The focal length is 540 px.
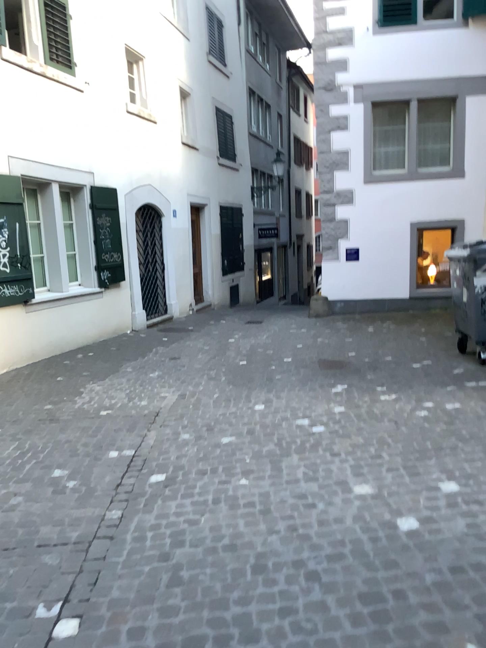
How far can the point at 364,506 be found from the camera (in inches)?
111

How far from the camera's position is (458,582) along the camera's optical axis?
2.13 metres

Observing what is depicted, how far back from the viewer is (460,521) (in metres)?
2.56

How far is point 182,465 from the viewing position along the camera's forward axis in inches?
145

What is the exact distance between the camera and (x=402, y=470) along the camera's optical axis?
10.5 feet

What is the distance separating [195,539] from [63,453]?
1771 mm

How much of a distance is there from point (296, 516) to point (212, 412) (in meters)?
2.11

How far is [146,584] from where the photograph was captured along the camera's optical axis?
7.70ft

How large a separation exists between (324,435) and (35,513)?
2.00 meters

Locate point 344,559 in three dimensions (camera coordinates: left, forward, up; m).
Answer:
(-0.45, 2.36, -1.07)

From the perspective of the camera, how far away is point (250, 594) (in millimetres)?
2188

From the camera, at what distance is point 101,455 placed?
3.99 metres

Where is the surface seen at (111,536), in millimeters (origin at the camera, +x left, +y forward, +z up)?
(684, 2811, -1151)

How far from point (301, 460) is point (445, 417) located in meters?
1.23

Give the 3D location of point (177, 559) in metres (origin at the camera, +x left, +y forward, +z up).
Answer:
(0.30, 2.53, -1.14)

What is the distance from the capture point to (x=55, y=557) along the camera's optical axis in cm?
264
